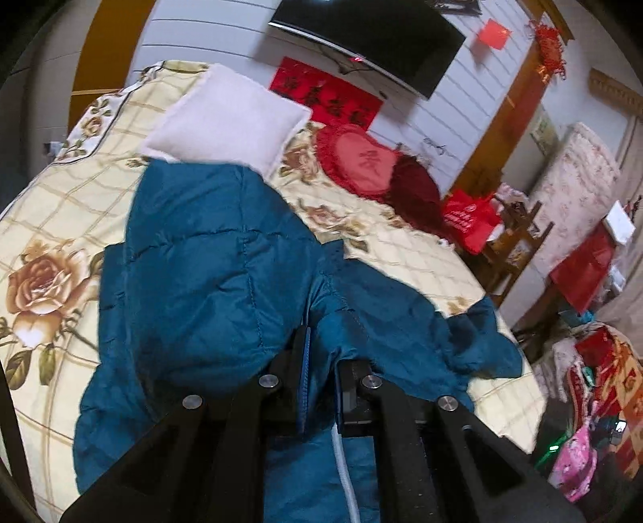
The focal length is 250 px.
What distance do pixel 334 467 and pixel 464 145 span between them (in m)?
1.506

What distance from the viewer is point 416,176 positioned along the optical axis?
113.3 cm

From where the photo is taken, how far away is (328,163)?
0.957 meters

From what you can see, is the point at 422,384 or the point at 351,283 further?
the point at 351,283

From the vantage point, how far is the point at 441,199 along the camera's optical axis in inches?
52.28

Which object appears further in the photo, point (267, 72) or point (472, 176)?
point (472, 176)

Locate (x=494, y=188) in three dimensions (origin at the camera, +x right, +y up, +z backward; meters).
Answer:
(1.053, 0.499, -1.185)

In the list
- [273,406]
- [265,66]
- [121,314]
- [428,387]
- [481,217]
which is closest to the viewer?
[273,406]

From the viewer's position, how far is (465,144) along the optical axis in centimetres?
109.6

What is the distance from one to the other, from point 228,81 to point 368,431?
2.738 feet

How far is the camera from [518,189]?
135.2 centimetres

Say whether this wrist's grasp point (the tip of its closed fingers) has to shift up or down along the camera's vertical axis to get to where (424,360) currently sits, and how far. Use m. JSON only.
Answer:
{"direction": "down", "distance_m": 0.112}

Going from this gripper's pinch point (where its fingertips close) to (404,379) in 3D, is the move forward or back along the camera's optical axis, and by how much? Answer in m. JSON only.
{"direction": "forward", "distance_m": 0.190}

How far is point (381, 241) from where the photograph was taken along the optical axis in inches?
26.31

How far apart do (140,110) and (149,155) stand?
0.205 meters

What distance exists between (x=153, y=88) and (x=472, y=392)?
3.707 feet

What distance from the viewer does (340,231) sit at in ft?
1.982

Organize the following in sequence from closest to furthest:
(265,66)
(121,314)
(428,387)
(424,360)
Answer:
(121,314) → (428,387) → (424,360) → (265,66)

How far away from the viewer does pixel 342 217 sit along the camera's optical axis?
0.667 metres

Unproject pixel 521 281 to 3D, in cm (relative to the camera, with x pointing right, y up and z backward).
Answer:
(134.7, -7.8, -127.7)

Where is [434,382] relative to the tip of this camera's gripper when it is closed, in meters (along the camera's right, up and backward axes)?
(0.175, -0.141, -0.198)

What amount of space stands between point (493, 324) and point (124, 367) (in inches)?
21.88

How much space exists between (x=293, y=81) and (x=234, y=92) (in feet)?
1.202

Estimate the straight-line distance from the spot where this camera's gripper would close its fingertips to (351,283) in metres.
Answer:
0.285

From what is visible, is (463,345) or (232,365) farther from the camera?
(463,345)

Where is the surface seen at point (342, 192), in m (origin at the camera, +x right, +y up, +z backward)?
(0.080, 0.301, -0.936)

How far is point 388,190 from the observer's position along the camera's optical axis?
104.1cm
